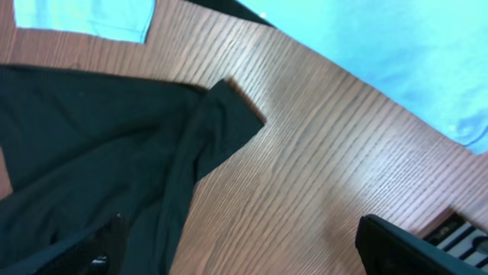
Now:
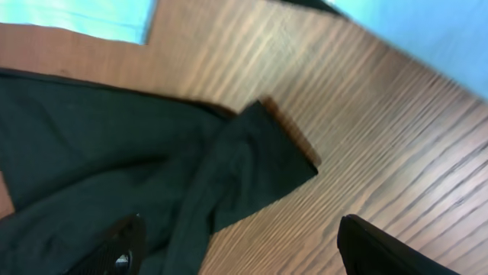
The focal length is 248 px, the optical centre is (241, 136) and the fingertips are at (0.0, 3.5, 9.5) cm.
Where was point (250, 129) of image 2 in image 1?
[220, 98]
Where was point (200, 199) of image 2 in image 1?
[186, 153]
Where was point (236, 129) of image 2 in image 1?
[210, 99]
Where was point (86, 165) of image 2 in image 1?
[91, 140]
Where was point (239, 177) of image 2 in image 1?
[213, 133]
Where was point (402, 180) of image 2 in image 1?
[315, 125]
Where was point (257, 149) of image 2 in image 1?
[225, 112]
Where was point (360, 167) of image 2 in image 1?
[290, 119]
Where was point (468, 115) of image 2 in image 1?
[344, 81]
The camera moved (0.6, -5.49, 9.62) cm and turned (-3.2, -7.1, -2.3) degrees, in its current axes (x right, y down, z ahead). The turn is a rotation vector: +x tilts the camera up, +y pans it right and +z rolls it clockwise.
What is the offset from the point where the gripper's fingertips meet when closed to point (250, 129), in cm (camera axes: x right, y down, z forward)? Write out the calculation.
Same point in image 1: (220, 98)
Lens distortion: small
Corrected for the turn = (220, 98) rotated by (3.2, 7.1, 2.3) degrees = (253, 84)
Disparity in y = 84 - 129 = -45 px
Pixels from centre = 84 - 136 = -52 px
Depth = (focal length * move down - pixels from centre * move ahead) / disparity = (248 * (-5.49) - (-52) * 9.62) / (-45) = (-1361.52 - (-500.24)) / (-45) = -861.28 / (-45) = 19.1 cm
Right of the camera = (x - centre x) * depth / focal length = (250 - 241) * 19.1 / 248 = 0.7 cm
Down from the camera = (y - centre y) * depth / focal length = (129 - 136) * 19.1 / 248 = -0.5 cm
Offset = (right, down, depth) - fingertips = (0.7, -0.5, 19.1) - (0.0, 3.5, 9.5) = (0.7, -4.0, 9.6) cm
Between the fingers? no
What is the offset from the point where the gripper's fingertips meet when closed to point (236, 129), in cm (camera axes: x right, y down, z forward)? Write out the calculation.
Same point in image 1: (210, 99)
Lens distortion: small
Corrected for the turn = (210, 99) rotated by (3.2, 7.1, 2.3) degrees = (243, 84)
Disparity in y = 84 - 129 = -45 px
Pixels from centre = 84 - 136 = -52 px
Depth = (focal length * move down - pixels from centre * move ahead) / disparity = (248 * (-5.49) - (-52) * 9.62) / (-45) = (-1361.52 - (-500.24)) / (-45) = -861.28 / (-45) = 19.1 cm
Right of the camera = (x - centre x) * depth / focal length = (236 - 241) * 19.1 / 248 = -0.4 cm
Down from the camera = (y - centre y) * depth / focal length = (129 - 136) * 19.1 / 248 = -0.5 cm
Offset = (right, down, depth) - fingertips = (-0.4, -0.5, 19.1) - (0.0, 3.5, 9.5) = (-0.4, -4.0, 9.6) cm
Between the fingers? no
